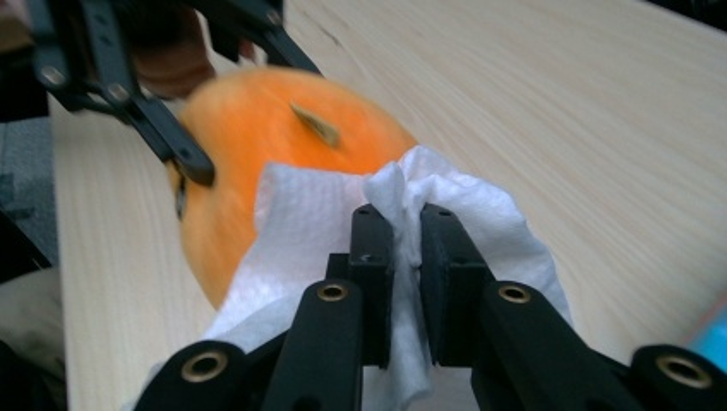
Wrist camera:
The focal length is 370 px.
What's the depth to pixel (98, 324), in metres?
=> approx. 0.199 metres
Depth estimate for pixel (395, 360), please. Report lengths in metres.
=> approx. 0.080 metres
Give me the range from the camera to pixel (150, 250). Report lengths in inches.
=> approx. 9.0 inches
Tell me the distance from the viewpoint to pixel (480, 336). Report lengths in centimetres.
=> approx. 7.0 centimetres
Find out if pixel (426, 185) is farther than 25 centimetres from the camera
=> no
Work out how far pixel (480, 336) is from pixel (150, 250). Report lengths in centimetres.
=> approx. 22.0 centimetres
